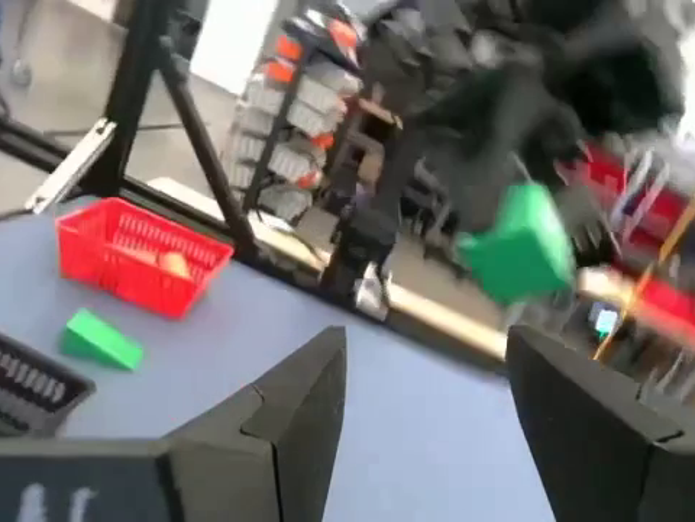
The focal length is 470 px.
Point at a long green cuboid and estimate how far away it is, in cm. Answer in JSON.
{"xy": [519, 260], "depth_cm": 16.4}
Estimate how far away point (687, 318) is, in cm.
240.1
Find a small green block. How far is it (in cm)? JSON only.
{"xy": [94, 341], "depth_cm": 38.3}
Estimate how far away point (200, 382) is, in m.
0.422
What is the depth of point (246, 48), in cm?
434.9
